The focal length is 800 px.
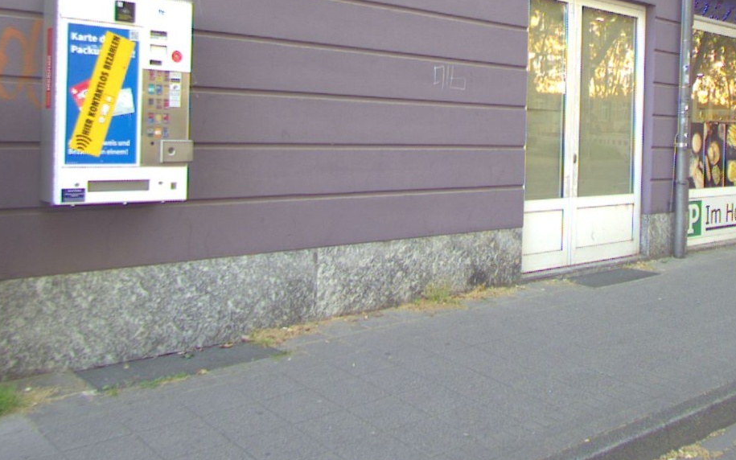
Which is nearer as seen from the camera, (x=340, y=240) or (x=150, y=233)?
(x=150, y=233)

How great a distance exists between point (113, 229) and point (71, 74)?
87 cm

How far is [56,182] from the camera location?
397cm

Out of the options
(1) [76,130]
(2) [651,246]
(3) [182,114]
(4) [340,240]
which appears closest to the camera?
(1) [76,130]

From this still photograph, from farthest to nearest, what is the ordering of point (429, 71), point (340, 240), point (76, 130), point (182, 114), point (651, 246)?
point (651, 246)
point (429, 71)
point (340, 240)
point (182, 114)
point (76, 130)

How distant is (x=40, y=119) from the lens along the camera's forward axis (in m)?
4.11

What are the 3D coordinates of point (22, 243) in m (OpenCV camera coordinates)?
(-1.69, 0.05, 4.12)

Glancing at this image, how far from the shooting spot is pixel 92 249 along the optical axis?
4.32 meters

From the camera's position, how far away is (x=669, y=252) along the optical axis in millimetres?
7893

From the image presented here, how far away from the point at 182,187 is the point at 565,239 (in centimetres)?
376

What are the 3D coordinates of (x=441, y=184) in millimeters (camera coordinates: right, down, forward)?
(545, -324, 5857)

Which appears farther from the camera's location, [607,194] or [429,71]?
[607,194]

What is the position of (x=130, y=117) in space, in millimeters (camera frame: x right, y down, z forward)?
(-1184, -548, 4092)

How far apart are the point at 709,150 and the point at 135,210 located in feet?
21.4

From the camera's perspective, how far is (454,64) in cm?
582

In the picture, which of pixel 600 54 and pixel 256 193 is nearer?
pixel 256 193

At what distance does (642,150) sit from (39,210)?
18.7ft

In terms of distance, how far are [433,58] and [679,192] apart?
3.62 m

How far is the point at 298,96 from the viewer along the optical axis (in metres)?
5.00

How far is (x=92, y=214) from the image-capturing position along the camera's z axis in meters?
4.30

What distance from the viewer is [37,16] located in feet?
13.1

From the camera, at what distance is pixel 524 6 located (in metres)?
6.26

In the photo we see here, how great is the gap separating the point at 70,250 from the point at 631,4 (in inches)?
219
